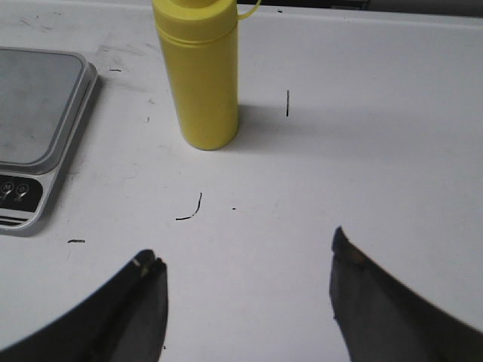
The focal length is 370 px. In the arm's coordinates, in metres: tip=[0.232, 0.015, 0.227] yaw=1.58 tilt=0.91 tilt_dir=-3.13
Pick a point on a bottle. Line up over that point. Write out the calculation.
Bottle: pixel (197, 29)
Going straight down, the gripper lands at: (249, 351)
Gap right in the picture ≈ -0.031 m
Gap up in the picture ≈ 0.184 m
Picture right, in the arm's axes = (cos(yaw), sin(yaw)) = (cos(1.58), sin(1.58)) = (-0.009, 1.000)
Picture up, in the arm's axes = (-sin(yaw), cos(yaw)) = (-1.000, -0.009)
Move = gap right · picture right + gap up · picture up = -0.031 · (-0.009, 1.000) + 0.184 · (-1.000, -0.009) = (-0.184, -0.033) m
Goal = tip + move = (0.232, 0.015) + (-0.184, -0.033) = (0.048, -0.018) m
Length of the move = √((-0.184)² + (-0.033)²) = 0.187 m
Lined up already (within 0.02 m)? 0.187 ≥ 0.02, so no
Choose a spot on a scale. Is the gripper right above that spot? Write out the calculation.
Scale: pixel (46, 86)
Going straight down, the gripper lands at: (249, 351)
Gap right in the picture ≈ -0.202 m
Gap up in the picture ≈ 0.243 m
Picture right, in the arm's axes = (cos(yaw), sin(yaw)) = (cos(1.58), sin(1.58)) = (-0.009, 1.000)
Picture up, in the arm's axes = (-sin(yaw), cos(yaw)) = (-1.000, -0.009)
Move = gap right · picture right + gap up · picture up = -0.202 · (-0.009, 1.000) + 0.243 · (-1.000, -0.009) = (-0.241, -0.204) m
Goal = tip + move = (0.232, 0.015) + (-0.241, -0.204) = (-0.009, -0.189) m
Length of the move = √((-0.241)² + (-0.204)²) = 0.316 m
Lined up (within 0.02 m)? 0.316 ≥ 0.02, so no
